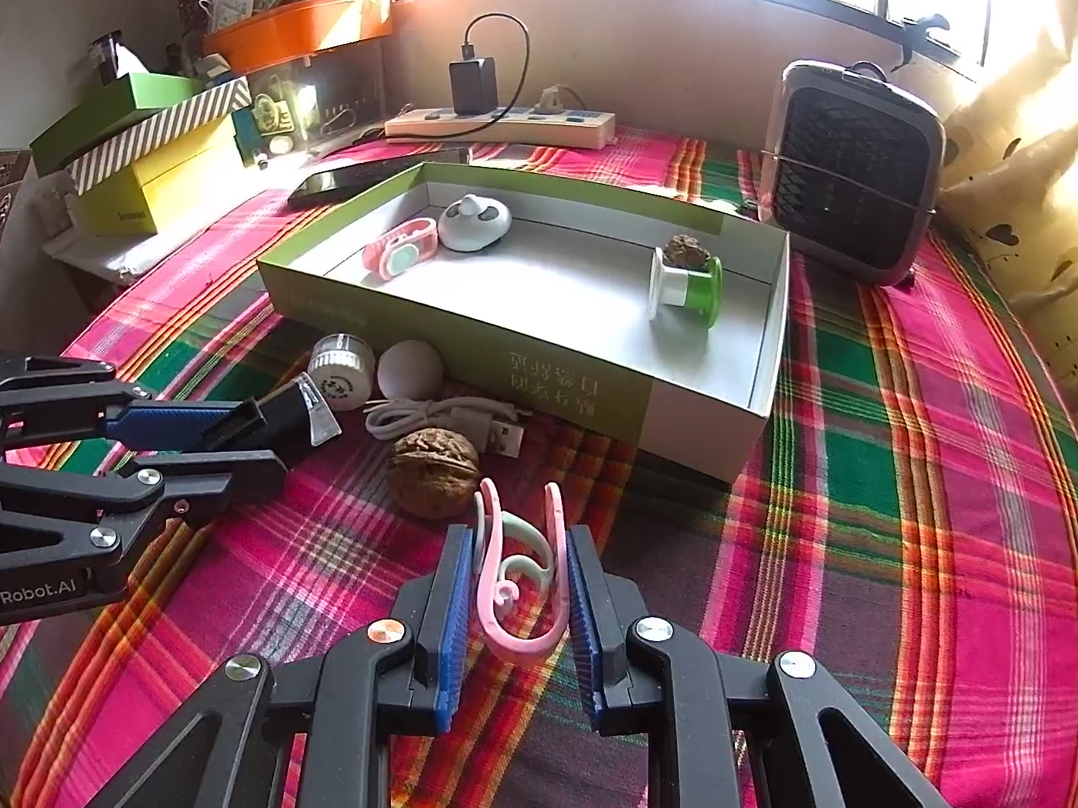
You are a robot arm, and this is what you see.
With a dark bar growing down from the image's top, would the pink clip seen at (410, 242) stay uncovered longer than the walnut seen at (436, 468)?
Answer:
no
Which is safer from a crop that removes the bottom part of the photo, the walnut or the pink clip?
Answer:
the pink clip
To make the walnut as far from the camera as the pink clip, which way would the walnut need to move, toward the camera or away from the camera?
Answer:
away from the camera
